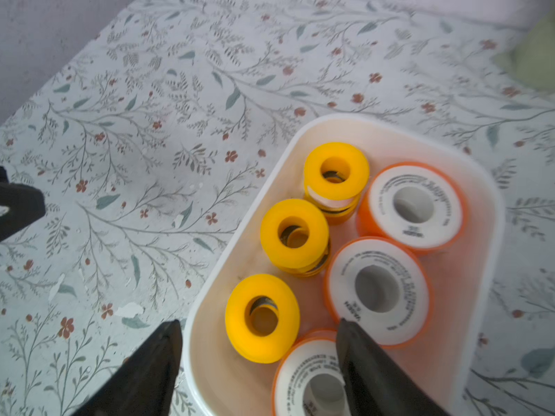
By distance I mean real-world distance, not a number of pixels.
Question: Based on this photo, what's the distance between the point at (435, 233) and the point at (441, 336)?
Answer: roughly 6.7 cm

Question: Based on this photo, what's the distance between the point at (312, 250) and the point at (88, 103)?
Answer: roughly 42.1 cm

Question: Based on this photo, what's the distance between the point at (3, 61) and the point at (217, 245)?
Answer: roughly 52.8 cm

